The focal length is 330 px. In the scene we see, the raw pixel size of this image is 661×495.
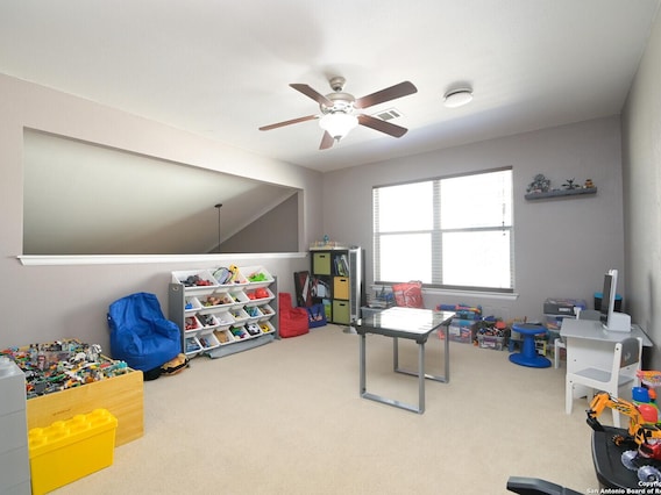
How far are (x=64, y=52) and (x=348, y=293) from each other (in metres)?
4.20

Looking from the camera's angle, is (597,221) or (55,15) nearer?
(55,15)

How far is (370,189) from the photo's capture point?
216 inches

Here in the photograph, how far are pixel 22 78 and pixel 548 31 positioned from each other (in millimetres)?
3968

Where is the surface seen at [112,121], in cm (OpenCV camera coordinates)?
(-213, -123, 309)

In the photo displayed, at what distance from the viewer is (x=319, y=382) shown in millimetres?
3028

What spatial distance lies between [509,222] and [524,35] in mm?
2564

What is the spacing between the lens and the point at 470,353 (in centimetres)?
392

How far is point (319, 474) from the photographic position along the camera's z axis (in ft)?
5.87

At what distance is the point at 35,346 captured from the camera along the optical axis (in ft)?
7.94

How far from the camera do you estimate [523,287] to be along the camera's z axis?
13.9 feet

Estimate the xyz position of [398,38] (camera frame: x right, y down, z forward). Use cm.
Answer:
(46, -143, 227)

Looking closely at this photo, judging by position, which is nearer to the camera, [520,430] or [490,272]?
[520,430]

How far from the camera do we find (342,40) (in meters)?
2.24

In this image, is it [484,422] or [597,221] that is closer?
[484,422]

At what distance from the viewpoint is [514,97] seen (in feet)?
10.6

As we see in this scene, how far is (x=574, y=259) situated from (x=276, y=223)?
4623mm

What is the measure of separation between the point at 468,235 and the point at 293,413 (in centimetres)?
338

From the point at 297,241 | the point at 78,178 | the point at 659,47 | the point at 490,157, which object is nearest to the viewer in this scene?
the point at 659,47

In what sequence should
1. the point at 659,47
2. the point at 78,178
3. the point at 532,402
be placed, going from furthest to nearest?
the point at 78,178 → the point at 532,402 → the point at 659,47

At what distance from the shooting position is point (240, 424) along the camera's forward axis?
7.52ft

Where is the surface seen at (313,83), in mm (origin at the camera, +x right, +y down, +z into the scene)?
(-150, -1399, 2783)

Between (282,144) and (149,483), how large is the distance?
3.77 m
